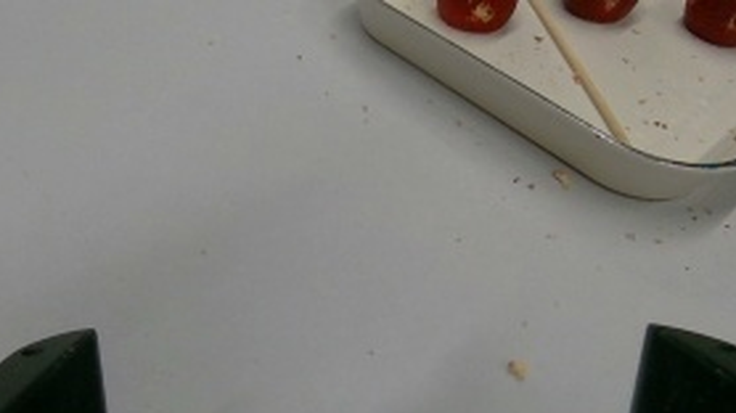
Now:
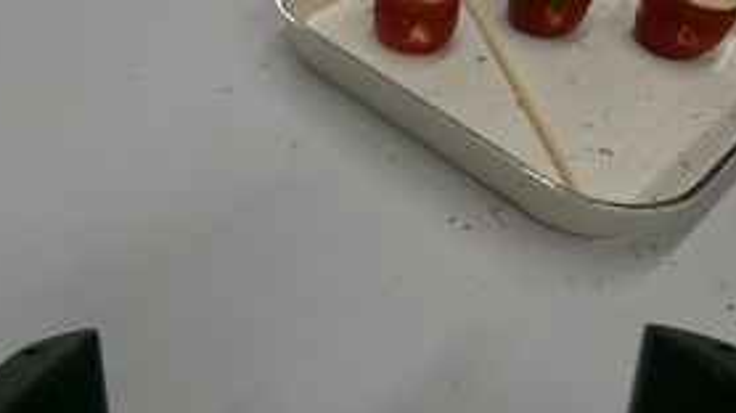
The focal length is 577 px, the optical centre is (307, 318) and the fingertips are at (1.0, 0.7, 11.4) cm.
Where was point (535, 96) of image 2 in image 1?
[592, 73]
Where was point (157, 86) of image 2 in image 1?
[232, 52]
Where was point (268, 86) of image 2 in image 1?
[336, 57]
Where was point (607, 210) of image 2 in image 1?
[667, 168]
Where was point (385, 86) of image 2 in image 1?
[451, 50]
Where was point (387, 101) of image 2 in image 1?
[453, 68]
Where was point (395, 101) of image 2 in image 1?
[461, 67]
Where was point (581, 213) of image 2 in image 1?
[641, 171]
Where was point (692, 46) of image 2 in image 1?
out of view
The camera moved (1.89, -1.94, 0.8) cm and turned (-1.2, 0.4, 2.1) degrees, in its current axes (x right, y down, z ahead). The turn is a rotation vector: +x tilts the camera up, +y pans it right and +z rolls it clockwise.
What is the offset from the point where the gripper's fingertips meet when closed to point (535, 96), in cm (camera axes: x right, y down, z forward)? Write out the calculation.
In image 1: (592, 73)
Lens distortion: small
Corrected for the turn = (592, 73) rotated by (1.2, -0.4, -2.1) degrees = (580, 49)
Parallax in y = 49 - 96 = -47 px
Pixels from centre = 49 - 318 = -269 px
Depth = (focal length * move down - pixels from centre * move ahead) / parallax = (577 * (-1.94) - (-269) * 0.8) / (-47) = (-1119.38 - (-215.2)) / (-47) = -904.18 / (-47) = 19.2 cm
Right of the camera = (x - centre x) * depth / focal length = (535 - 307) * 19.2 / 577 = 7.6 cm
Down from the camera = (y - centre y) * depth / focal length = (96 - 318) * 19.2 / 577 = -7.4 cm
Offset = (right, down, depth) - fingertips = (7.6, -7.4, 19.2) - (1.0, 0.7, 11.4) = (6.6, -8.1, 7.8) cm
Between the fingers? no
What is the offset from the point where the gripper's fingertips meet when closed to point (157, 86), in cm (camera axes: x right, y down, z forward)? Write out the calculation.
In image 1: (232, 52)
Lens distortion: small
Corrected for the turn = (232, 52) rotated by (1.2, -0.4, -2.1) degrees = (217, 40)
Parallax in x = 217 - 157 = 60 px
Pixels from centre = 217 - 307 = -90 px
Depth = (focal length * move right - pixels from centre * move ahead) / parallax = (577 * 1.89 - (-90) * 0.8) / 60 = (1090.53 - (-72)) / 60 = 1162.53 / 60 = 19.4 cm
Right of the camera = (x - centre x) * depth / focal length = (157 - 307) * 19.4 / 577 = -5.0 cm
Down from the camera = (y - centre y) * depth / focal length = (86 - 318) * 19.4 / 577 = -7.8 cm
Offset = (right, down, depth) - fingertips = (-5.0, -7.8, 19.4) - (1.0, 0.7, 11.4) = (-6.0, -8.5, 8.0) cm
Between the fingers? no
